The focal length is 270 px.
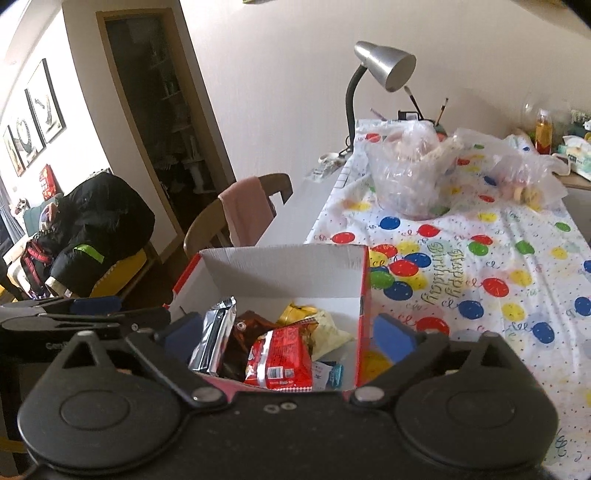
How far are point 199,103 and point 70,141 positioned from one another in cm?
130.1

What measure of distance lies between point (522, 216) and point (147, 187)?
7.430 ft

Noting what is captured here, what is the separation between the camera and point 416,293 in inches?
16.16

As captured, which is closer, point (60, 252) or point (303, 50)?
point (303, 50)

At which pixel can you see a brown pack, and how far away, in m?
[244,340], 0.360 m

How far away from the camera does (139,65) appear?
213.3 centimetres

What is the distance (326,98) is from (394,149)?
1.769 ft

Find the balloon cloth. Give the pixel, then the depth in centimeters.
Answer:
[480, 259], 41.9 centimeters

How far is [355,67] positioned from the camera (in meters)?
0.818

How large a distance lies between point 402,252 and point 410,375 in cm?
46.8

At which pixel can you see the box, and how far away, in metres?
[281, 270], 0.438 metres

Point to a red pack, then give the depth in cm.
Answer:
[279, 360], 31.0 cm

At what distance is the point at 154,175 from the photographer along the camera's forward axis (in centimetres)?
198.8

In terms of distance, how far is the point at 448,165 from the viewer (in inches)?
18.98

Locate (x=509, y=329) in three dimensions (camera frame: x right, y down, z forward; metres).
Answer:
(0.327, 0.117, 0.300)

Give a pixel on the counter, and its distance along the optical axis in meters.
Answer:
[517,332], 0.289 meters

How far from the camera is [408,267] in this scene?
0.458 meters

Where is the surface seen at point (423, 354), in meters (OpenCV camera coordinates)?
(0.041, 0.032, 0.073)

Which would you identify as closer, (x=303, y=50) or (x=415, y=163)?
(x=415, y=163)

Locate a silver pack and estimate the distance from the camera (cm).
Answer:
(212,340), 33.9 cm

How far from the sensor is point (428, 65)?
71.7 centimetres

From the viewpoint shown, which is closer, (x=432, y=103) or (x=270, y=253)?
(x=270, y=253)

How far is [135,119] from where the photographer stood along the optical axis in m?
2.298
